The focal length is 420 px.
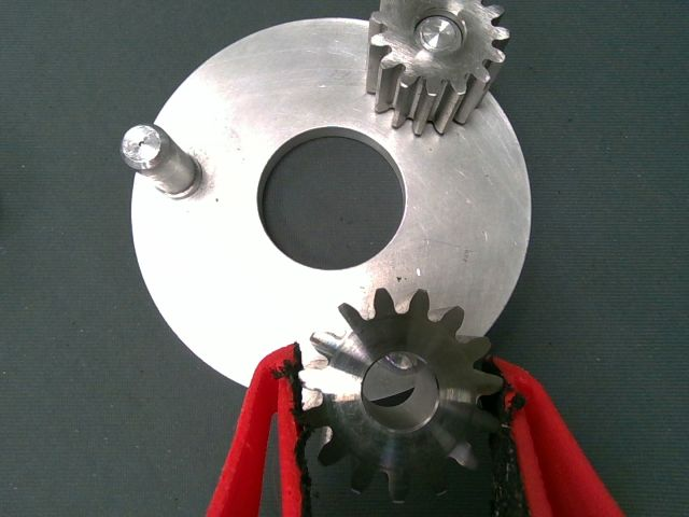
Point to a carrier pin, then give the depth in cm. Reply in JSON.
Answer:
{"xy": [439, 31], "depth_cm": 11.7}

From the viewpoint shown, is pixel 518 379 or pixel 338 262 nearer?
pixel 518 379

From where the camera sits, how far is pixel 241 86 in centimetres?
14.0

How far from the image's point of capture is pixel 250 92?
5.52 inches

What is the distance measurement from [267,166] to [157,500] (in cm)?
11.2

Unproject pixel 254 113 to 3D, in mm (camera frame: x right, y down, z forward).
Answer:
(-32, -50, 140)

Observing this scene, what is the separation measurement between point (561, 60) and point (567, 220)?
0.060 m

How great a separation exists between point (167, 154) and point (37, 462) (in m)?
0.108

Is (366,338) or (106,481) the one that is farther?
(106,481)

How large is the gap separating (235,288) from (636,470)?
0.141 metres

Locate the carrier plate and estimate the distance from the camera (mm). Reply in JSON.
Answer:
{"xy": [215, 270], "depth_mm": 133}

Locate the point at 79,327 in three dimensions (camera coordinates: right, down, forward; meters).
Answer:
(-0.091, 0.022, 0.138)

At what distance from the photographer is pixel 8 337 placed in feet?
0.456

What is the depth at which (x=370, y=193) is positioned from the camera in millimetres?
144

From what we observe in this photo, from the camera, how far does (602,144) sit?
148mm

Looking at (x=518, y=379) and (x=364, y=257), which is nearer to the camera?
(x=518, y=379)

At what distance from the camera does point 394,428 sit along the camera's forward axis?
7.9cm

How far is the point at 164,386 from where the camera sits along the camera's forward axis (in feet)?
0.444

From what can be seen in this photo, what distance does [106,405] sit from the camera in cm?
13.5
